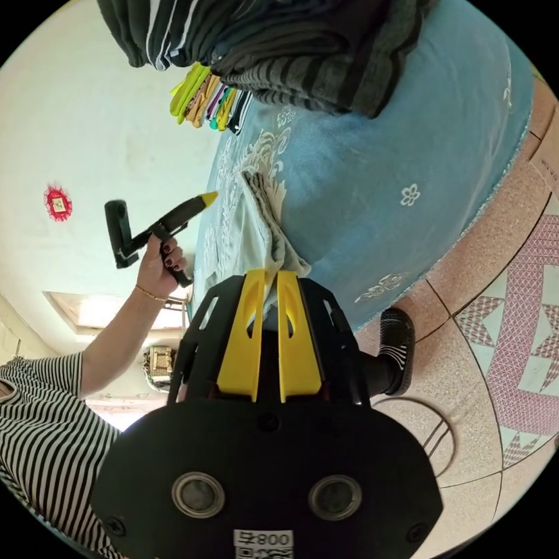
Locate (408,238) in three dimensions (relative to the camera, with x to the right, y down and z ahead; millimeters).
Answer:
(161, -50, 202)

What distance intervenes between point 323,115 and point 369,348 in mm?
796

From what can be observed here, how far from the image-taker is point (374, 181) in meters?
0.149

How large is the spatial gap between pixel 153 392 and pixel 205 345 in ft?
12.409

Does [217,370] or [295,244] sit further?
[295,244]

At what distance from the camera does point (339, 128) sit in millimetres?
137

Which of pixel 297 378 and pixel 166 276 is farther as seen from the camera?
pixel 166 276

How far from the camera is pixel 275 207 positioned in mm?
244

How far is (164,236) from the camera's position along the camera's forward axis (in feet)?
0.875

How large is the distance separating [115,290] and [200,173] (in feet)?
4.748

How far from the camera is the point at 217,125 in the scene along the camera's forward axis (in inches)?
18.79

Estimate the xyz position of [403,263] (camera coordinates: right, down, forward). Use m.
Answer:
(0.188, -0.023, 0.252)

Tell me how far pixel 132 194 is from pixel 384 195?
1.313m

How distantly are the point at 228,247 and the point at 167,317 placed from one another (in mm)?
2159

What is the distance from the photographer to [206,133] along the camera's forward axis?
79.7 centimetres

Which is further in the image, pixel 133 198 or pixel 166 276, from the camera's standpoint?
pixel 133 198

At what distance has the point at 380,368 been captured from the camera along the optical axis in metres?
0.452

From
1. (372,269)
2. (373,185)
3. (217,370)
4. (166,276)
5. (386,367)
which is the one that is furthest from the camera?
(386,367)

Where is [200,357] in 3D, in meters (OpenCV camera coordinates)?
(-0.030, 0.030, 0.066)

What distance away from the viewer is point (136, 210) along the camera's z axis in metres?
0.977

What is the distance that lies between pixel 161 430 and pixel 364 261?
0.784ft

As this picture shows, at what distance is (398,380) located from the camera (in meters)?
0.489

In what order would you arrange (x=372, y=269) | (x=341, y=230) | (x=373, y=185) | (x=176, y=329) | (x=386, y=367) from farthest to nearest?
(x=176, y=329)
(x=386, y=367)
(x=372, y=269)
(x=341, y=230)
(x=373, y=185)
